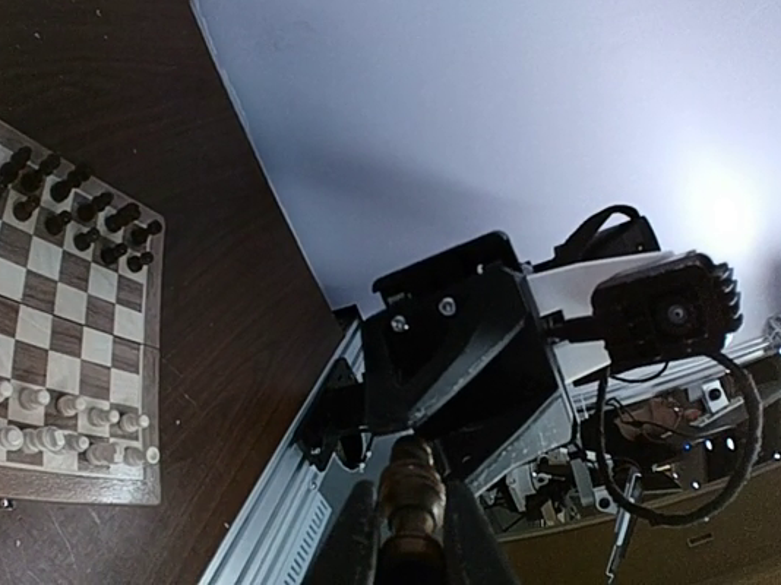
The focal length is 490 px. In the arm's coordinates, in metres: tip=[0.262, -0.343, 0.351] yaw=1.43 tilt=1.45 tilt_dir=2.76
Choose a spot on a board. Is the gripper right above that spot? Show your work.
Board: pixel (28, 310)
Where the gripper would land: (409, 503)
Gap right in the picture ≈ -0.024 m
Gap up in the picture ≈ 0.156 m
Picture right, in the arm's axes = (cos(yaw), sin(yaw)) = (cos(1.43), sin(1.43)) = (0.140, 0.990)
Picture up, in the arm's axes = (-sin(yaw), cos(yaw)) = (-0.990, 0.140)
Move = gap right · picture right + gap up · picture up = -0.024 · (0.140, 0.990) + 0.156 · (-0.990, 0.140) = (-0.158, -0.002) m
New position = tip + move = (0.262, -0.343) + (-0.158, -0.002) = (0.104, -0.345) m
Distance to move = √((-0.158)² + (-0.002)²) = 0.158 m
Lined up (within 0.02 m)? 0.158 ≥ 0.02, so no
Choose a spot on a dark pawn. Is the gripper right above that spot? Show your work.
Dark pawn: pixel (89, 211)
Where the gripper would land: (409, 503)
Gap right in the picture ≈ -0.032 m
Gap up in the picture ≈ 0.265 m
Picture right, in the arm's axes = (cos(yaw), sin(yaw)) = (cos(1.43), sin(1.43)) = (0.140, 0.990)
Picture up, in the arm's axes = (-sin(yaw), cos(yaw)) = (-0.990, 0.140)
Move = gap right · picture right + gap up · picture up = -0.032 · (0.140, 0.990) + 0.265 · (-0.990, 0.140) = (-0.267, 0.005) m
New position = tip + move = (0.262, -0.343) + (-0.267, 0.005) = (-0.005, -0.338) m
Distance to move = √((-0.267)² + 0.005²) = 0.267 m
Lined up (within 0.02 m)? 0.267 ≥ 0.02, so no
